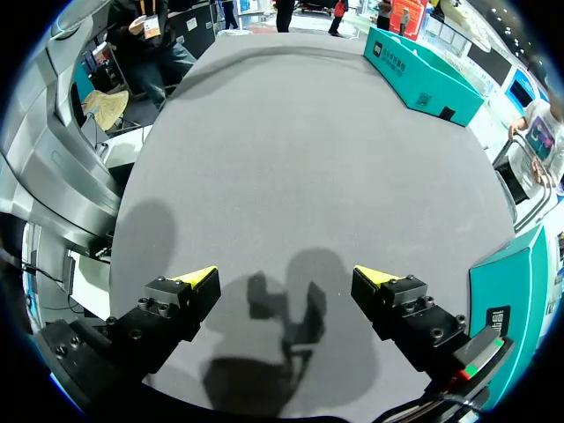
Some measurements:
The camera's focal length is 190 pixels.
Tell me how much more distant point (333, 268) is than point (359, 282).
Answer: 4.6 in
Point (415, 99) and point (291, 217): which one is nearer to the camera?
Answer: point (291, 217)
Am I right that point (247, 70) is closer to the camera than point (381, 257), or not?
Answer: no
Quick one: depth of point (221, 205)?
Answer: 9.6 in
